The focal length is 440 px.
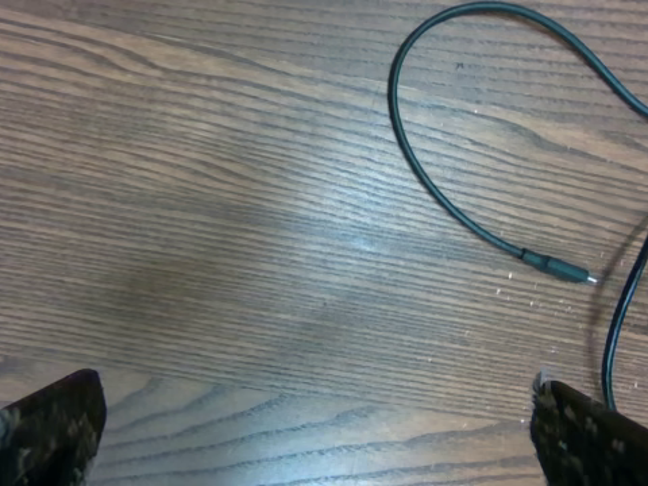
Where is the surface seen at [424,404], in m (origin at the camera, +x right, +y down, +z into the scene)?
(0.053, 0.085, 0.230)

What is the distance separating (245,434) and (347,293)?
88 millimetres

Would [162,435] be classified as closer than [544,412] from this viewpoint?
No

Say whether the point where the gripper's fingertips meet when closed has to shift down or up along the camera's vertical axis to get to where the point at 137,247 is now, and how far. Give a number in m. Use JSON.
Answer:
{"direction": "up", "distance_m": 0.032}

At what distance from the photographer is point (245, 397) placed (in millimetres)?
221

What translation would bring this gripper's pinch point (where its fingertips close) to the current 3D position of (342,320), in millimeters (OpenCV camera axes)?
(10, 6, 129)

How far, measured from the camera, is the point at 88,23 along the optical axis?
20.6 centimetres

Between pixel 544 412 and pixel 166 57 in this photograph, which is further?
pixel 166 57

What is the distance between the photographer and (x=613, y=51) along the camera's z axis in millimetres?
231

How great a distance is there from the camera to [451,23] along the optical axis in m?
0.223

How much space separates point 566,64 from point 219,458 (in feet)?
0.894

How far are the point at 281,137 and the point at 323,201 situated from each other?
0.125 ft

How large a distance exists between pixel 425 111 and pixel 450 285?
0.297 feet

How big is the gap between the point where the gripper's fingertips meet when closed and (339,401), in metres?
0.140

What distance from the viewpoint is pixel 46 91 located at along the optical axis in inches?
8.10

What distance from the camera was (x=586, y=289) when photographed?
23.6 centimetres

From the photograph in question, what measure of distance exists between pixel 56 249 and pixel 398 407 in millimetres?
188

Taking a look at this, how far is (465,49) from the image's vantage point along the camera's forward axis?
0.224 m

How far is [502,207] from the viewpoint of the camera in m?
0.229

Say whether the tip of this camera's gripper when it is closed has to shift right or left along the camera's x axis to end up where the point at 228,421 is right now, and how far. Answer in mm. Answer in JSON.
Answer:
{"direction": "left", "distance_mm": 48}

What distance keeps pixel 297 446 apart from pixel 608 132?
0.233 m

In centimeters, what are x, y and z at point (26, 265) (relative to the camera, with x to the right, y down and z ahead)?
(-14.2, 1.1, 20.9)

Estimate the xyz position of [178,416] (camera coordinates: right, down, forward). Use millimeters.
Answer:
(-73, 87, 219)

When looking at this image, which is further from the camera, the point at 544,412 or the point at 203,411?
the point at 203,411

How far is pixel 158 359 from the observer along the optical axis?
216 mm
